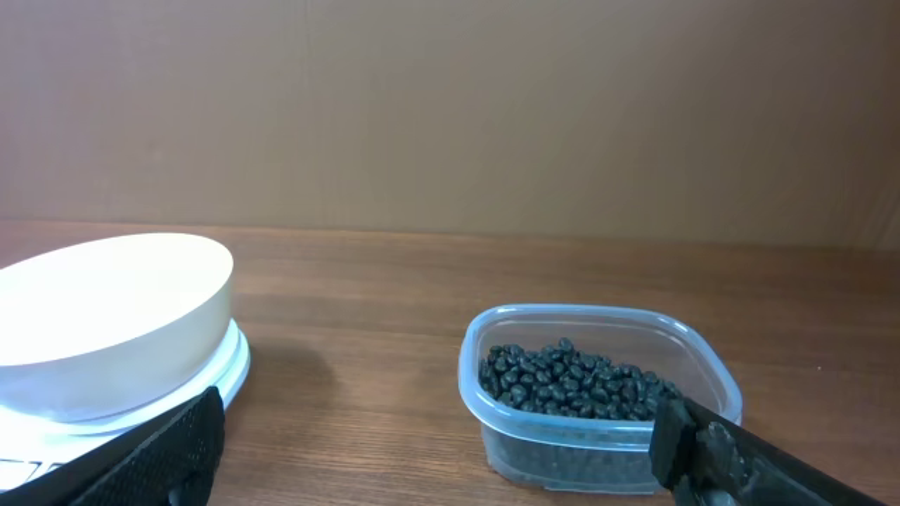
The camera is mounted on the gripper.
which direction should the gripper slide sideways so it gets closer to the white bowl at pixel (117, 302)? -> left
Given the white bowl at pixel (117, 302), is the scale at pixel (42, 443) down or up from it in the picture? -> down
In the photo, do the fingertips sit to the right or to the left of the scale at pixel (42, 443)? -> right
